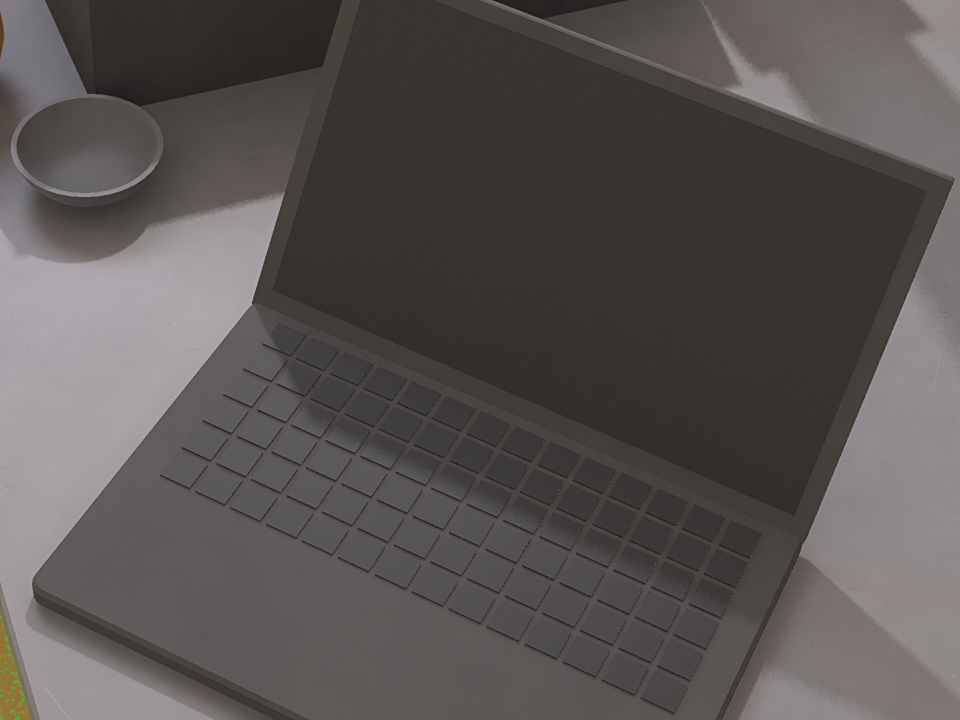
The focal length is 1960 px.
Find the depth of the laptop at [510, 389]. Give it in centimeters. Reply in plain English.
Maybe 96.3 centimeters.

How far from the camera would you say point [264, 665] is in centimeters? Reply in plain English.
Somewhere near 86.0 centimeters.

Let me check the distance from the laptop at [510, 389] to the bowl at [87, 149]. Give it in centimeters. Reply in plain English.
Straight line: 28.5 centimeters.

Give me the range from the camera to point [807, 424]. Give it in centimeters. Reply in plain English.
It's about 91.8 centimeters away.

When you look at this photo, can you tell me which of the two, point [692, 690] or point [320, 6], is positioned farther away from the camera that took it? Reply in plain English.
Point [320, 6] is the more distant one.

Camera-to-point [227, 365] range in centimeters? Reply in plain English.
97.0 centimeters or so.

